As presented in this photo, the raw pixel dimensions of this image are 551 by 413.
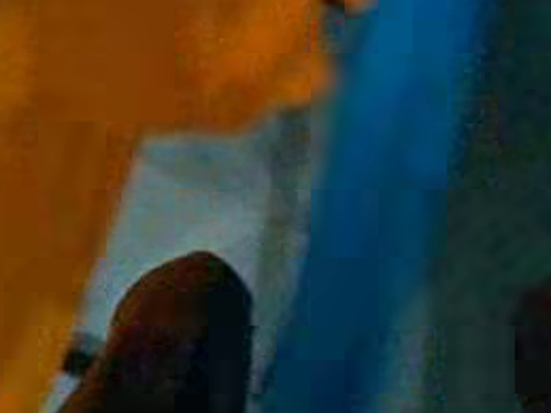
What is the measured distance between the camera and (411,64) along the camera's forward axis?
10.5 cm

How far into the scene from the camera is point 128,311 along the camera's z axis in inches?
3.57

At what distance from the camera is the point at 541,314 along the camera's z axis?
10.0cm

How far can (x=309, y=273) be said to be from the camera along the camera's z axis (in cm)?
9.3

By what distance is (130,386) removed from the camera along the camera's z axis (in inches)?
2.90

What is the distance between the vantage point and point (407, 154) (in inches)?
4.02

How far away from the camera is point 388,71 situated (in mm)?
104
